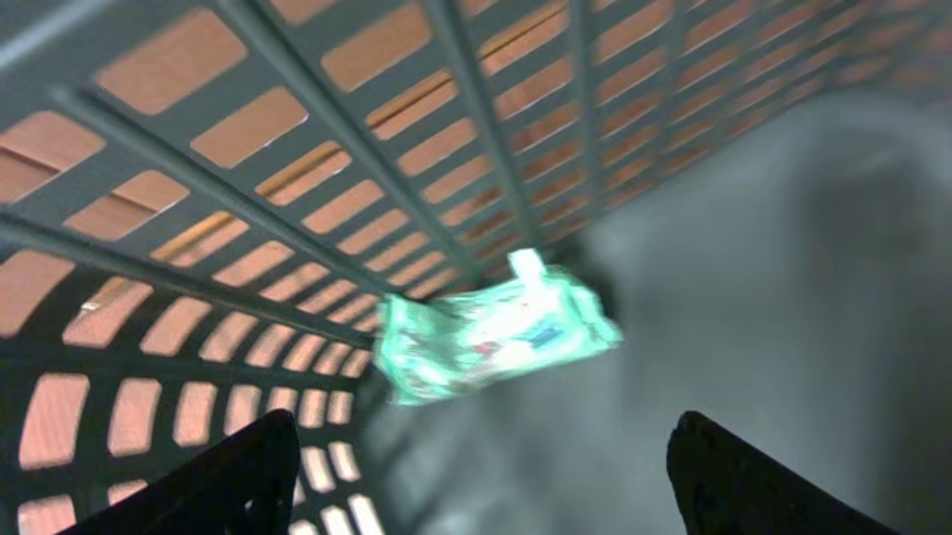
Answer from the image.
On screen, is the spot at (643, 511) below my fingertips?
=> Yes.
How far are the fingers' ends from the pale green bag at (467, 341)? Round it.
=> The fingertips are 14 centimetres from the pale green bag.
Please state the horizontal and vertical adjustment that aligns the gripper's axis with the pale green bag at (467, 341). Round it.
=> Aligning the claw with the pale green bag at (467, 341) in the gripper's own frame takes 1 centimetre to the left and 7 centimetres down.
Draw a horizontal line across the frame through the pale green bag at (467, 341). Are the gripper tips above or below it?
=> The gripper tips appear below the pale green bag at (467, 341) in the frame.
